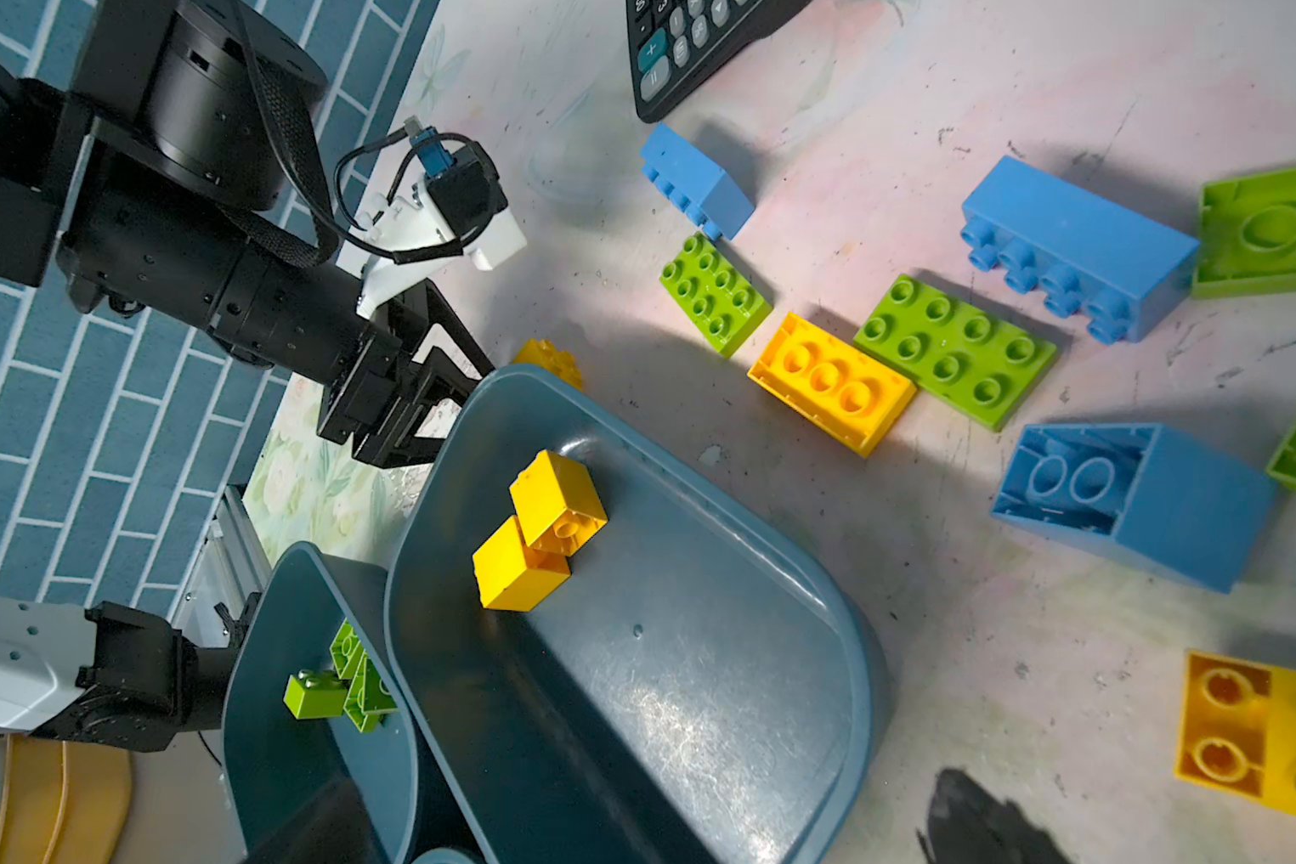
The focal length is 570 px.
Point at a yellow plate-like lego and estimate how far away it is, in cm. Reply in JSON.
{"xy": [1264, 731], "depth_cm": 14.1}
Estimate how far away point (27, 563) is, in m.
0.62
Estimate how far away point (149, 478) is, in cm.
66.4
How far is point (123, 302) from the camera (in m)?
0.25
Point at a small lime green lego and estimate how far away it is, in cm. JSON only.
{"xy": [715, 296], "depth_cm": 28.6}
